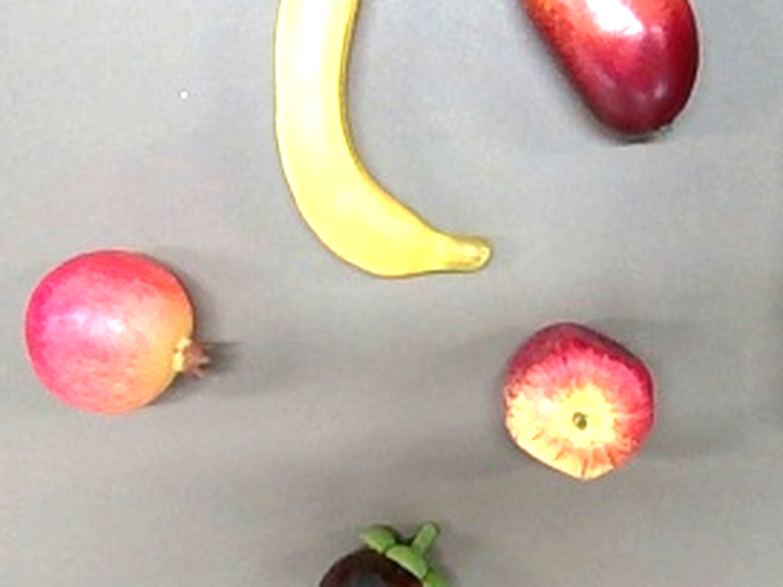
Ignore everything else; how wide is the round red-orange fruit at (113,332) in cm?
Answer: 7.9 cm.
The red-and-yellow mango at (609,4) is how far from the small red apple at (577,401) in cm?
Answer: 17.8 cm.
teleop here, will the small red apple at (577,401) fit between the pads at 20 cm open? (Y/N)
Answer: Y.
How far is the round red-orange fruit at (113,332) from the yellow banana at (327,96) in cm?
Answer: 14.7 cm.
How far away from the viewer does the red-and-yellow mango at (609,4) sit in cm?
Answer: 48.5 cm.
